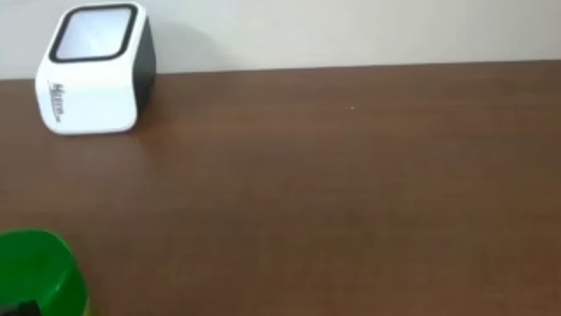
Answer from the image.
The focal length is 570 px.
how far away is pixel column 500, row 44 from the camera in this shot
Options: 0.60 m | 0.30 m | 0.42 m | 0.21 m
0.60 m
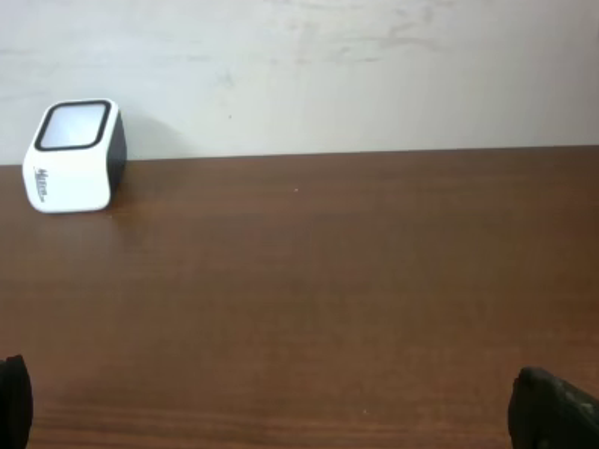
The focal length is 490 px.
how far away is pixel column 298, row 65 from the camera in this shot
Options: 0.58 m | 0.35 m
0.58 m
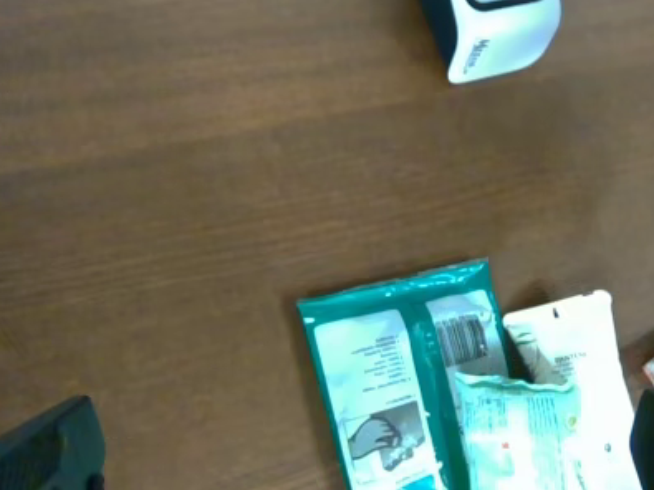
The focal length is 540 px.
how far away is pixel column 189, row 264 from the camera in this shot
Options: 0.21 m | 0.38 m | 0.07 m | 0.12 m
0.38 m
